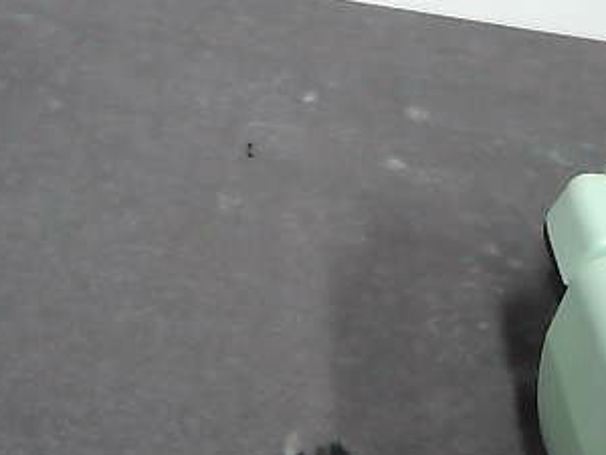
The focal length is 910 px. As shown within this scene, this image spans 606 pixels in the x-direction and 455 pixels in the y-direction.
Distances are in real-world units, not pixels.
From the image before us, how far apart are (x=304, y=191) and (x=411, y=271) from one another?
7.4cm

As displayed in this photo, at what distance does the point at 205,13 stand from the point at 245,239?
0.932 ft

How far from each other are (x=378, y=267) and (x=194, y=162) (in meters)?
0.11

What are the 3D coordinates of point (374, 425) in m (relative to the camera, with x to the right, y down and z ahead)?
(0.024, 0.067, 0.305)

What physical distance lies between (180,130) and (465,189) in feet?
0.49

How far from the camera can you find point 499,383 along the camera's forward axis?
1.098 feet

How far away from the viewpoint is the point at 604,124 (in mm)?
567

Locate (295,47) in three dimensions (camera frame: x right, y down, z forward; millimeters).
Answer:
(-5, -116, 598)

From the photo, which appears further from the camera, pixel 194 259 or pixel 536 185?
pixel 536 185

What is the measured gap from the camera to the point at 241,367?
1.050 ft

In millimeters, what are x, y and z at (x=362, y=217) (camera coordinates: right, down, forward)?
(28, -5, 424)

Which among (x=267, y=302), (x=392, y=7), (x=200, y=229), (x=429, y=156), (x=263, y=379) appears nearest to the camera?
(x=263, y=379)

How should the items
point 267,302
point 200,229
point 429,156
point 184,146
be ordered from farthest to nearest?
point 429,156, point 184,146, point 200,229, point 267,302

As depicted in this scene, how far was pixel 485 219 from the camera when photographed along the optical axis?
0.44 m

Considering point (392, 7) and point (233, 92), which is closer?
point (233, 92)

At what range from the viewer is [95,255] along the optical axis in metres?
0.36

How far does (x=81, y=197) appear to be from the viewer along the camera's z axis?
1.307 ft

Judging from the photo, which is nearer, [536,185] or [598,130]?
[536,185]

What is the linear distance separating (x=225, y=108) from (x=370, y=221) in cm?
12.5

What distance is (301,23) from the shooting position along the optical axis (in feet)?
2.09

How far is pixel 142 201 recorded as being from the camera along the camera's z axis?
405 millimetres

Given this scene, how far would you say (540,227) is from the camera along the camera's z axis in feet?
1.45

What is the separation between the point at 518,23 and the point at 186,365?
492mm
